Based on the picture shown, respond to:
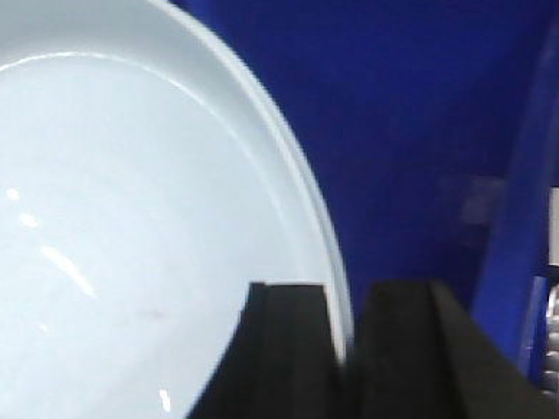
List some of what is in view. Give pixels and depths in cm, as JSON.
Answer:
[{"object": "pale blue-white glossy round plates", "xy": [71, 249], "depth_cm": 17.1}]

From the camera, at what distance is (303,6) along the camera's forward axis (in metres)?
0.584

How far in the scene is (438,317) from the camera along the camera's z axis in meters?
0.104

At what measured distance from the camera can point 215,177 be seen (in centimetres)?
15.4

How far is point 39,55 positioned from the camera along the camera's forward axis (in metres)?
0.172

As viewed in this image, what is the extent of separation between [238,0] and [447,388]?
56.1cm

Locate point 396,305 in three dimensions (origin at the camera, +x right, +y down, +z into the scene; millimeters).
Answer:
(18, 15, 110)

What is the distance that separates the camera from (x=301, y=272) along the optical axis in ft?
0.464

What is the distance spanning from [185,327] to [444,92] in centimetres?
45.7

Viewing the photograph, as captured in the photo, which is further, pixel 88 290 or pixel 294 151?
pixel 88 290

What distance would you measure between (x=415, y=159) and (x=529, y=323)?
1.175 feet

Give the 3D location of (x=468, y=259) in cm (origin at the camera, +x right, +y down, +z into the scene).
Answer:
(14.2, 3.8, 53.1)

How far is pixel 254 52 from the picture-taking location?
2.089 ft

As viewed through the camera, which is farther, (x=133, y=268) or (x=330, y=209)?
(x=330, y=209)

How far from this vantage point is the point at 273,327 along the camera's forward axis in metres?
0.104

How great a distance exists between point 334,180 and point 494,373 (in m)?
0.560

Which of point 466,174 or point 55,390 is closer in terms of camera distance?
point 55,390

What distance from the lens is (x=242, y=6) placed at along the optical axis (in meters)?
0.612
